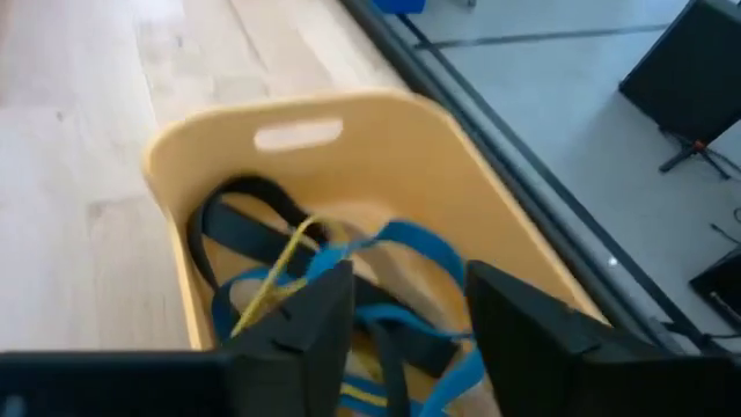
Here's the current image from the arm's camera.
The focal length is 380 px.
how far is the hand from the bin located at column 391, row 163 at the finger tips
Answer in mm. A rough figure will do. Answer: 122 millimeters.
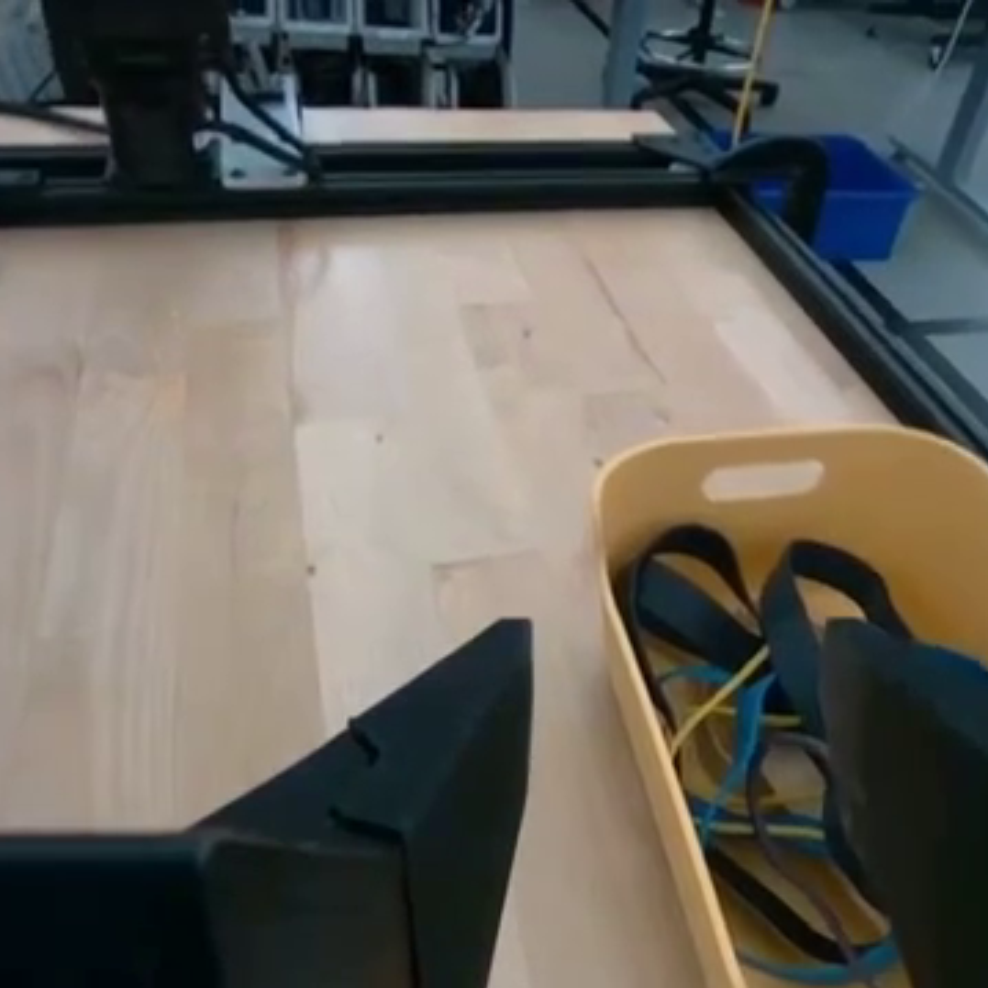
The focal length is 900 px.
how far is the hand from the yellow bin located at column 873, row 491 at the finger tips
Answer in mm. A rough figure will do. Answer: 240 millimeters.
